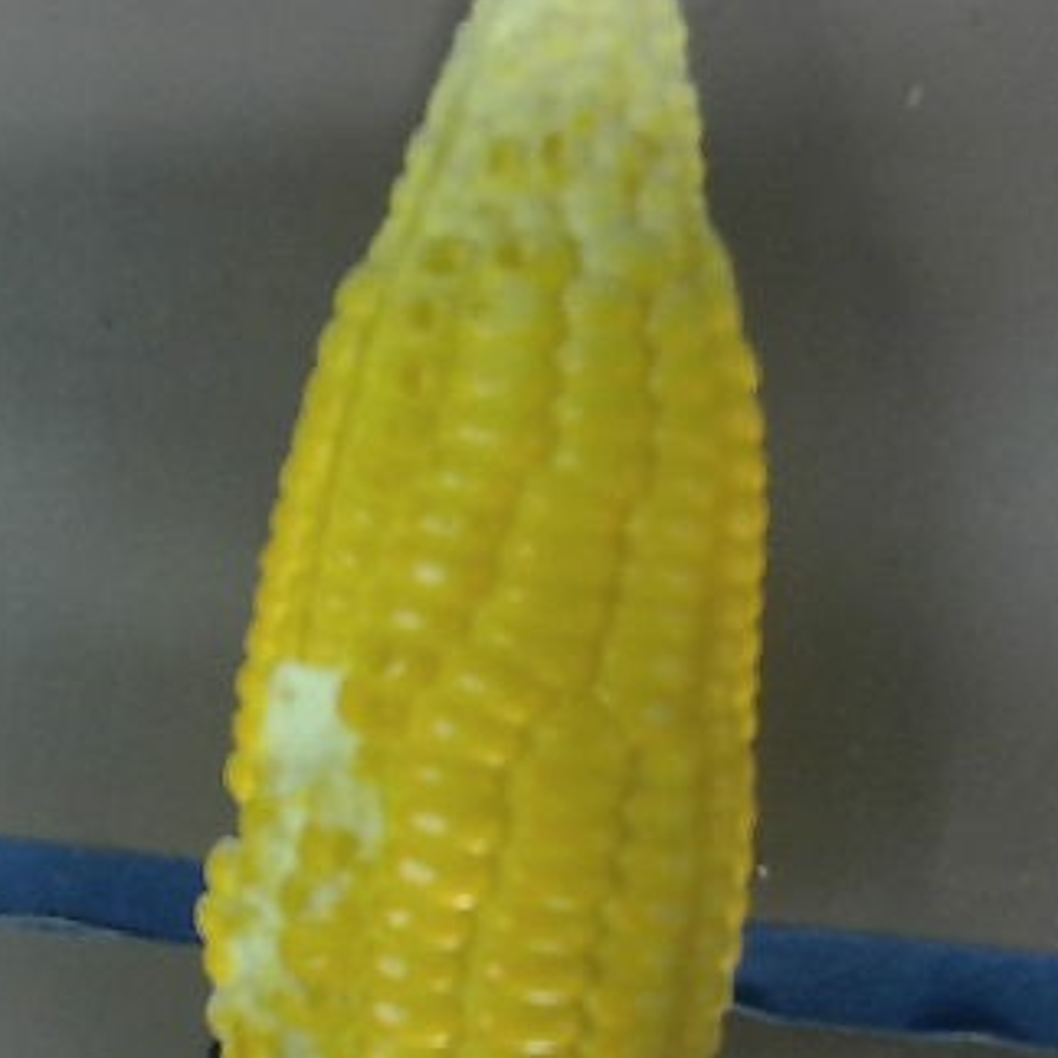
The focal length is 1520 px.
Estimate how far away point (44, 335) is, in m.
0.163
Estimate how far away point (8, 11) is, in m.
0.161
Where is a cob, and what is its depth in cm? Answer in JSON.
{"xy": [502, 741], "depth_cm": 12.0}
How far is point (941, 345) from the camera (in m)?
0.153
